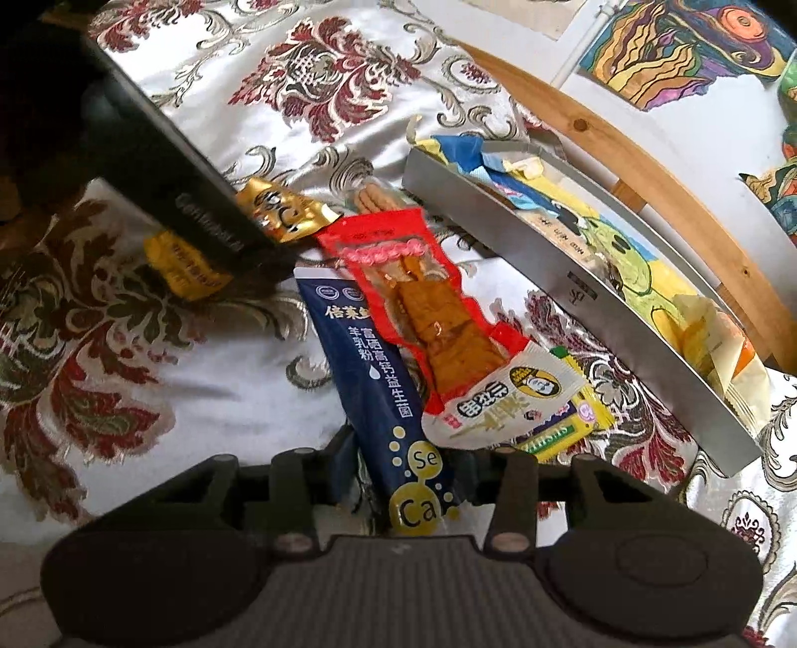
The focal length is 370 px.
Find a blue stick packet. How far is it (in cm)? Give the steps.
Pixel: (380, 399)
Opposite edges: (344, 410), (412, 380)
Apparent size = sqrt((412 - 344)**2 + (410 - 380)**2) = 74 px
True size ~ 3.0 cm
Distance = focal length * true size / apparent size = 370 * 3.0 / 74 = 15.0 cm
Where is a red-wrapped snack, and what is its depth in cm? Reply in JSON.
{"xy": [479, 368], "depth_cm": 16.2}
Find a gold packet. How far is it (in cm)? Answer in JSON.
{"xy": [286, 215], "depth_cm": 19.6}
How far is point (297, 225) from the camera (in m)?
0.196
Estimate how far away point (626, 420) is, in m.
0.186
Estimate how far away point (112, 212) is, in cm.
15.3
